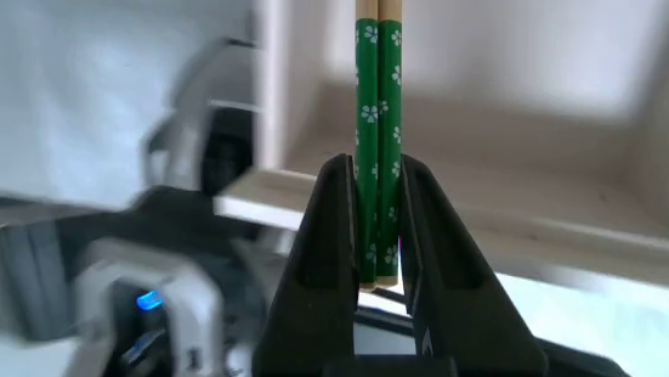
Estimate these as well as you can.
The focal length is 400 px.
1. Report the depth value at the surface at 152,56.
The depth is 88.4 centimetres.
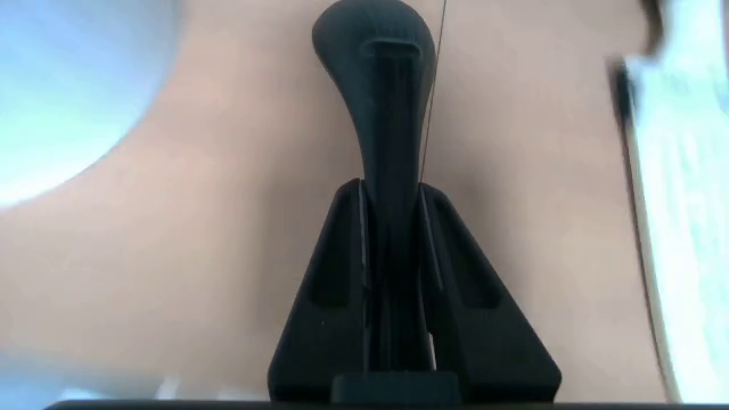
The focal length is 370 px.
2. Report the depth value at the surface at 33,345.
The depth is 15.5 centimetres.
